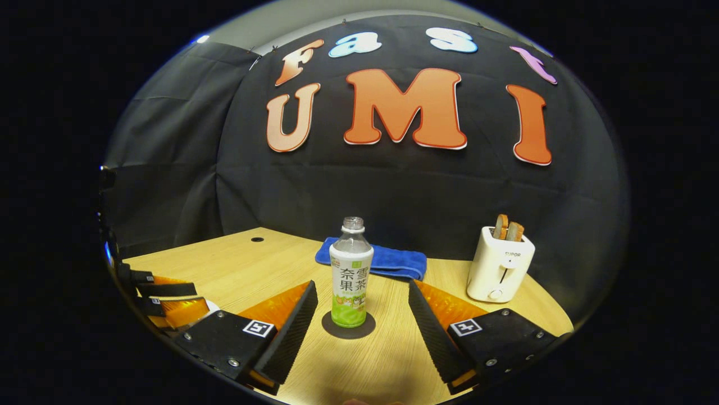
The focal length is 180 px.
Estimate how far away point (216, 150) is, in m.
0.644
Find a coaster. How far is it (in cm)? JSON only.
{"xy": [349, 333], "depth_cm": 20.5}
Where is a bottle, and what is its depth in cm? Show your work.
Pixel: (351, 275)
Endpoints: (332, 272), (369, 272)
Span in pixels = 369 − 332 = 37 px
Real span ≈ 4.4 cm
Distance from the camera = focal length × real span ÷ span in pixels = 180 × 4.4 ÷ 37 = 21.4 cm
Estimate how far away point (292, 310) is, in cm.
9.1
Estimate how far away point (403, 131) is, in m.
0.434
